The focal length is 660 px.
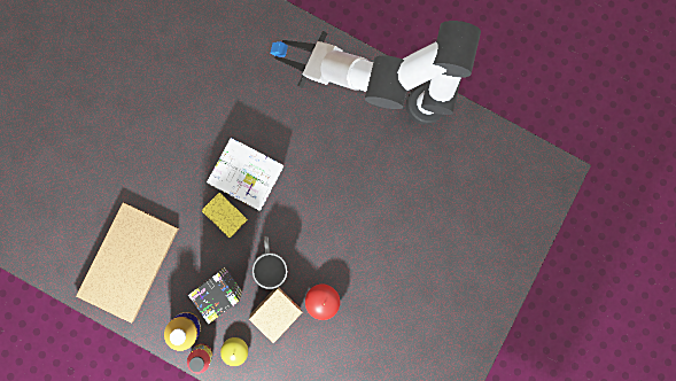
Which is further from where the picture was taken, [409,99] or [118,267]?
[409,99]

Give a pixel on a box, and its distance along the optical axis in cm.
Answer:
(245, 173), 142.6 cm

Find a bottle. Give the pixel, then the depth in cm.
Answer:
[200,358], 134.0 cm

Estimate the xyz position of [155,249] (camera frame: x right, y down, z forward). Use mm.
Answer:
(-399, 130, 1424)

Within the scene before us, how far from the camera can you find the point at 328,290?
1428 millimetres

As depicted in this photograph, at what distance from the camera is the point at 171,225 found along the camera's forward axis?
1435mm

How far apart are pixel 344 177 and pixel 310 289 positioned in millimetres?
265

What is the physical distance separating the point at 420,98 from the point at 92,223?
783mm

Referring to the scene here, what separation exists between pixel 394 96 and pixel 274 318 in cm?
55.6

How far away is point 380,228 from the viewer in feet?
4.952

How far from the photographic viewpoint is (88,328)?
84.81 inches

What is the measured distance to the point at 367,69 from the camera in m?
1.151

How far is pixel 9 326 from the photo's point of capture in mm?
2126

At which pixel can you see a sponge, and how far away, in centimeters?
(224, 215), 144.6 centimeters

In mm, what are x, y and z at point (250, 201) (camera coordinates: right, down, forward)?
(-189, 24, 1424)

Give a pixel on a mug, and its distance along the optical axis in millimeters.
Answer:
(269,269), 1472 millimeters

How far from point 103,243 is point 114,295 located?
0.114m

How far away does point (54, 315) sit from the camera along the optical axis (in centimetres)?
214.4

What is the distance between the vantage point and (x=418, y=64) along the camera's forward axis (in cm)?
110.5
